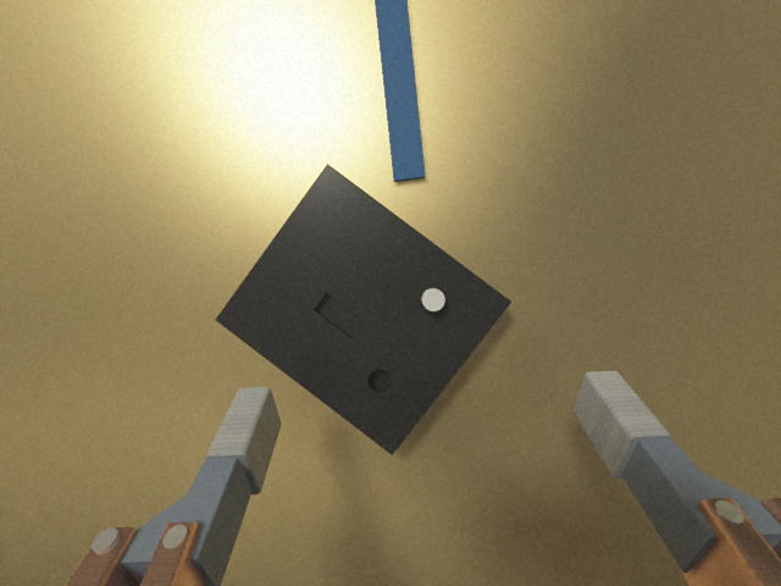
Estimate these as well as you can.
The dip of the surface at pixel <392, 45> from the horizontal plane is 0°.
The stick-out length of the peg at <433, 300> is 0.6cm.
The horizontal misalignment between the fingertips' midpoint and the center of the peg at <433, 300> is 3.3cm.
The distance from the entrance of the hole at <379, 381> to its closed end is 0.6cm.
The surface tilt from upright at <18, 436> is 90°.
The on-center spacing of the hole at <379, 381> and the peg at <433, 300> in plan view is 4.1cm.
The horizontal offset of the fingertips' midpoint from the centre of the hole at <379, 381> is 1.8cm.
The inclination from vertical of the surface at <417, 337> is 90°.
